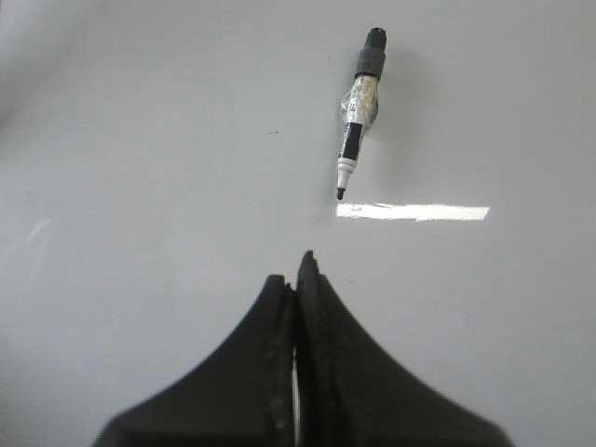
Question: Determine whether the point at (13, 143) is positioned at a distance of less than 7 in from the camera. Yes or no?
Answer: No

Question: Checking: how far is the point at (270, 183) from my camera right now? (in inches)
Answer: 14.2 in

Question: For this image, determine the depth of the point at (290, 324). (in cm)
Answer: 10.8 cm

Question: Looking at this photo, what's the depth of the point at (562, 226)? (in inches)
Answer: 14.0 in

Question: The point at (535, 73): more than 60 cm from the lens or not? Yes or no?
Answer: No

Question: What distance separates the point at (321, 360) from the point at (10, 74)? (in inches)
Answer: 15.4 in

